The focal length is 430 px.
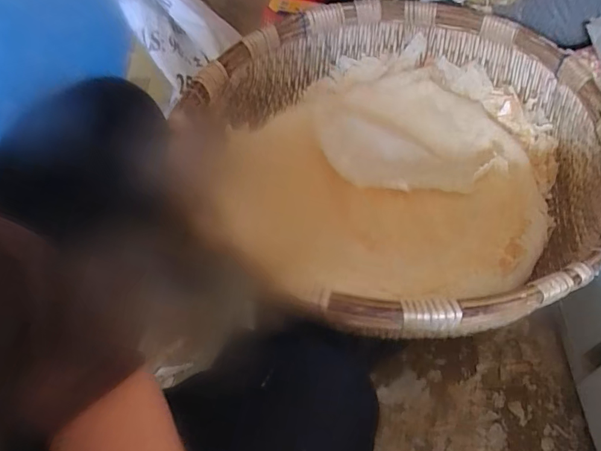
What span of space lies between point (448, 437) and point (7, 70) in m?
1.888

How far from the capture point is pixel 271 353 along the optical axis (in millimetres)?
563

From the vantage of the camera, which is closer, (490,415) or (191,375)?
(191,375)

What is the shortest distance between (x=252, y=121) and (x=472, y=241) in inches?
20.01

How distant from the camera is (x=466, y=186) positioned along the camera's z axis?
757 mm

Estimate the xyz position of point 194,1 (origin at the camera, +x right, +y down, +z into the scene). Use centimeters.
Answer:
(-25.8, -56.8, 122.5)

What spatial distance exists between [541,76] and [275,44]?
517 mm

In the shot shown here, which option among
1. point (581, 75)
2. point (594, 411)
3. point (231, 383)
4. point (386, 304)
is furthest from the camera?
point (581, 75)

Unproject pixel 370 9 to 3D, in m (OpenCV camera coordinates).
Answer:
(0.158, -0.457, 0.956)

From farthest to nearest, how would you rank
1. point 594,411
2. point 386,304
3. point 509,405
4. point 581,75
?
point 509,405
point 581,75
point 594,411
point 386,304

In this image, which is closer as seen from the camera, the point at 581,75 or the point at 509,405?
the point at 581,75

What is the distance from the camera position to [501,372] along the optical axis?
2.714 feet

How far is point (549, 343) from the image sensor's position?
833mm

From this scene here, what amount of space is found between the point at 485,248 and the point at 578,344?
288 millimetres

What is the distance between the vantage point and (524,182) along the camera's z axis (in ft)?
2.277

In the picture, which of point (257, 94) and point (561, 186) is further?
point (257, 94)

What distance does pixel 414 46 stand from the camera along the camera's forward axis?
89.6 centimetres

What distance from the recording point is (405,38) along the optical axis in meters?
0.903

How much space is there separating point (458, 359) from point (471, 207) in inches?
14.19

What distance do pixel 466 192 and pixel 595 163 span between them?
210 mm

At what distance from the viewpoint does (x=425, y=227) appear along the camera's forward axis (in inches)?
27.66

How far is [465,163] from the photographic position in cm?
78.0

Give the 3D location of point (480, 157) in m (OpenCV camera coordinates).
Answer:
(0.334, -0.124, 0.768)
